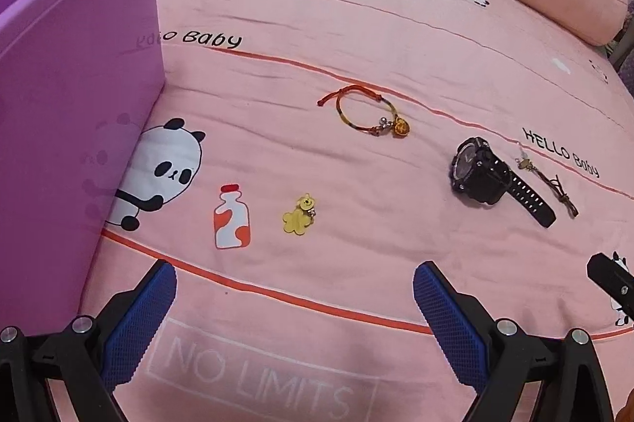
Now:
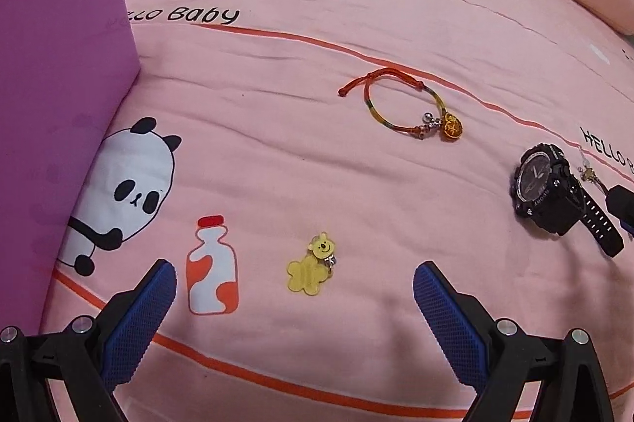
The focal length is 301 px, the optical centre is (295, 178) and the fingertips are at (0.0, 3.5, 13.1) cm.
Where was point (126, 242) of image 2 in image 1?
[166, 204]
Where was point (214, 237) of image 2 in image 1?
[232, 198]
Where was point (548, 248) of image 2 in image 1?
[480, 214]
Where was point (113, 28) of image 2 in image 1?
[142, 45]
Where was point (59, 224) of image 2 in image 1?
[108, 195]
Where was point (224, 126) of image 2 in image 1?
[235, 125]
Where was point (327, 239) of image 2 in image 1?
[309, 197]
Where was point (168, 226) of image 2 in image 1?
[199, 192]
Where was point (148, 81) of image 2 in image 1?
[173, 91]
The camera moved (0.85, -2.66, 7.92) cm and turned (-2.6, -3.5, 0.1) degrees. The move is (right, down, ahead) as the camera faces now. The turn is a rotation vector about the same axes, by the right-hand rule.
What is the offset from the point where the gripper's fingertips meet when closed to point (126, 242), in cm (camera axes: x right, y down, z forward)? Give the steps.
Same point in image 1: (166, 204)
Lens distortion: too large to triangulate
Depth by eye ~ 15.3 cm
Right of the camera ~ -10.0 cm
Down from the camera ~ 3.7 cm
Offset = (right, down, depth) - fingertips = (-10.0, 3.7, 15.3) - (0.0, 3.5, 13.1) = (-10.0, 0.2, 2.2) cm
Between the fingers? no
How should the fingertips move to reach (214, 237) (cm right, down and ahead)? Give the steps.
Same point in image 1: (232, 198)
Lens distortion: small
Corrected for the turn = (232, 198) rotated by (2.6, 3.5, -0.1) degrees = (251, 184)
Shift in y = 184 - 237 = -53 px
Pixels from centre = 184 - 178 = 6 px
Depth = (focal length * move down - pixels from centre * move ahead) / shift = (301 * (-2.66) - 6 * 7.92) / (-53) = (-800.66 - 47.52) / (-53) = -848.18 / (-53) = 16.0 cm
Right of the camera ~ -4.5 cm
Down from the camera ~ 3.3 cm
Offset = (right, down, depth) - fingertips = (-4.5, 3.3, 16.0) - (0.0, 3.5, 13.1) = (-4.5, -0.2, 2.9) cm
Between the fingers? no
